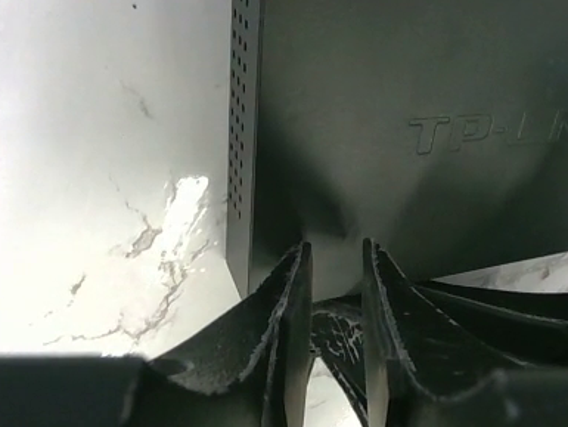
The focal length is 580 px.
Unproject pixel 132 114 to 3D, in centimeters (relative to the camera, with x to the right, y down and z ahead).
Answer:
(-3.7, -2.4, 14.5)

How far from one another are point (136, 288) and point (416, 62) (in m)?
0.102

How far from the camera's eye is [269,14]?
0.382 ft

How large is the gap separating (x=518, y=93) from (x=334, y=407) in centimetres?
14.6

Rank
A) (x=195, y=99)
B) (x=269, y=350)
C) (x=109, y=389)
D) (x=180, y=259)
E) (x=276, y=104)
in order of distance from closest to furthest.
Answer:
(x=109, y=389) < (x=269, y=350) < (x=276, y=104) < (x=195, y=99) < (x=180, y=259)

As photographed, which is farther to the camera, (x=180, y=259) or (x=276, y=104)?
(x=180, y=259)

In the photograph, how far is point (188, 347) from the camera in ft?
0.279

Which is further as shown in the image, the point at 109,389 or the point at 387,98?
the point at 387,98

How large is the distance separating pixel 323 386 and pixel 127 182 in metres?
0.117

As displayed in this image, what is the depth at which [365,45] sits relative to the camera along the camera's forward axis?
12.6 cm

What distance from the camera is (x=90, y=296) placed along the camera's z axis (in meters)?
0.170

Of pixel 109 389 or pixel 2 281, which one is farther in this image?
pixel 2 281

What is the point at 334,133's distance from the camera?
0.446 feet

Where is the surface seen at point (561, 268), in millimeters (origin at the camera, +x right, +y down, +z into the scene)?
(119, 24, 239)

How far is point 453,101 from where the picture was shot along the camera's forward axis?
5.60 inches

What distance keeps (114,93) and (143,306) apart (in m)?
0.067

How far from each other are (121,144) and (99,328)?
0.060 metres

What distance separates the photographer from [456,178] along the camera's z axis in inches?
6.14

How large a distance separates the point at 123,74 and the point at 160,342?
0.285ft

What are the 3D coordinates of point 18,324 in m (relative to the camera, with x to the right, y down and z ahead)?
(-0.072, 0.030, 0.167)

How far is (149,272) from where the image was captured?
17.2 cm

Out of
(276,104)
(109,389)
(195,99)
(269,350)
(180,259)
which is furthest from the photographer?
(180,259)

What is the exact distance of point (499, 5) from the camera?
13.2 cm
